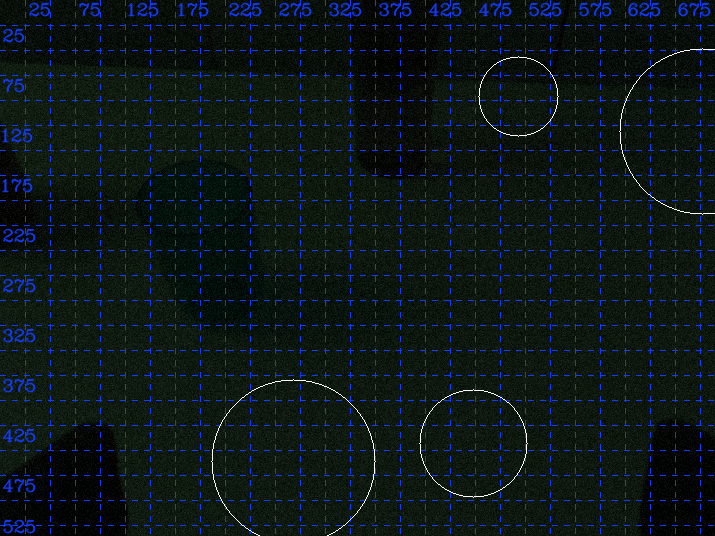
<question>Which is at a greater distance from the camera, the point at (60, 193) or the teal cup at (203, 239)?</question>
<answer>The point at (60, 193)</answer>
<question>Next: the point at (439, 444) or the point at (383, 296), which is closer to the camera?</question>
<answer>The point at (439, 444)</answer>
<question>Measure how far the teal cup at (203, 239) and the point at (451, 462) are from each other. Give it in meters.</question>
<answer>Around 0.195 meters</answer>
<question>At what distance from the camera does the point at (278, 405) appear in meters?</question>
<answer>Around 0.424 meters</answer>
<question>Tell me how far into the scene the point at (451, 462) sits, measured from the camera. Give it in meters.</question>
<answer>Around 0.401 meters</answer>
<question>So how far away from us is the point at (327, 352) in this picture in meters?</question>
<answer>Around 0.451 meters</answer>
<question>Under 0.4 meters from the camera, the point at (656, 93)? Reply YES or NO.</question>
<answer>NO</answer>
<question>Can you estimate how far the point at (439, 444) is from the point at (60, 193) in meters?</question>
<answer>Around 0.364 meters</answer>
